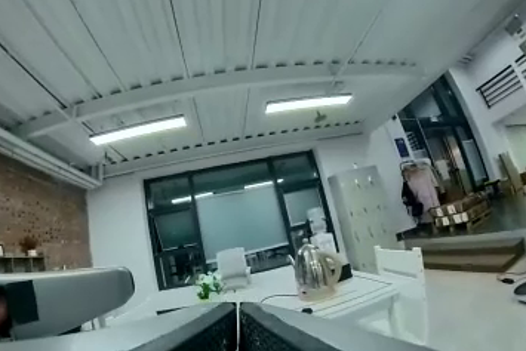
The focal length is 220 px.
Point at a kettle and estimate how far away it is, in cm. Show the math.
Position in the image: (316, 268)
Edges: (295, 276), (341, 263)
Apparent size = √((341 − 295)² + (276 − 263)²) = 48 px
True size ≈ 18.4 cm
Distance = focal length × true size ÷ apparent size = 220 × 18.4 ÷ 48 = 84.3 cm
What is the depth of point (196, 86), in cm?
225.2
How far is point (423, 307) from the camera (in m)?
0.716
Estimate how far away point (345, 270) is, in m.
0.943
